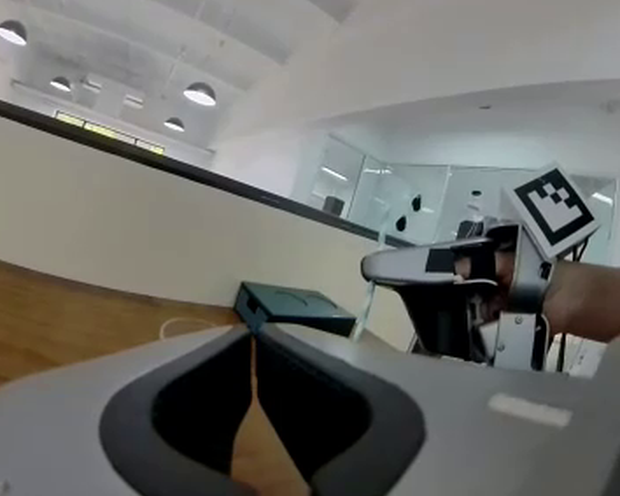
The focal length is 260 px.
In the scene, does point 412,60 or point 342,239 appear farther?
point 412,60

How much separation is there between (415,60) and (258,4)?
91.60 inches

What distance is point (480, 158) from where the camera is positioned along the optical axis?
11.031 feet

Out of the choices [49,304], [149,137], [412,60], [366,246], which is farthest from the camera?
[149,137]

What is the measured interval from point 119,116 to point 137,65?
1.12 metres

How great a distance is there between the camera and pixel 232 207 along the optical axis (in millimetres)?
541

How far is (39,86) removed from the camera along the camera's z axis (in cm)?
281.5

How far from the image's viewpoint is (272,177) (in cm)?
397.7

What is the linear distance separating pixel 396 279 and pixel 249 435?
243mm

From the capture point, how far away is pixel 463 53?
172.4 centimetres

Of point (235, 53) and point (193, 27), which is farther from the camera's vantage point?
point (235, 53)

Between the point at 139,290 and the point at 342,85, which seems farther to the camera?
the point at 342,85

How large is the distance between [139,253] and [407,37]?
302.5 cm

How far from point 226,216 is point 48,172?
1.186ft

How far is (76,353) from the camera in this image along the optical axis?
0.824ft

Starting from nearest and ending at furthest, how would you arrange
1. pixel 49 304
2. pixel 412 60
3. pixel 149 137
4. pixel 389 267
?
pixel 389 267 < pixel 49 304 < pixel 412 60 < pixel 149 137

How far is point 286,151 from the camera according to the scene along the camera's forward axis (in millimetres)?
3762

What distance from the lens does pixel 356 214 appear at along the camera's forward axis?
4572mm

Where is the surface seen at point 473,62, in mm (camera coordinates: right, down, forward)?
(1368, -1376, 1663)

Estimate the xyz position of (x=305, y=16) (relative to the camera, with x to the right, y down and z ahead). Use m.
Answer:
(0.071, -3.118, 2.788)

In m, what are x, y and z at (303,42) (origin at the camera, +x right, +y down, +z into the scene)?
(0.020, -3.115, 3.324)

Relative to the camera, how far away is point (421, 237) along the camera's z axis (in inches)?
160.52

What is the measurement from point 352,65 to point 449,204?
240.9 centimetres
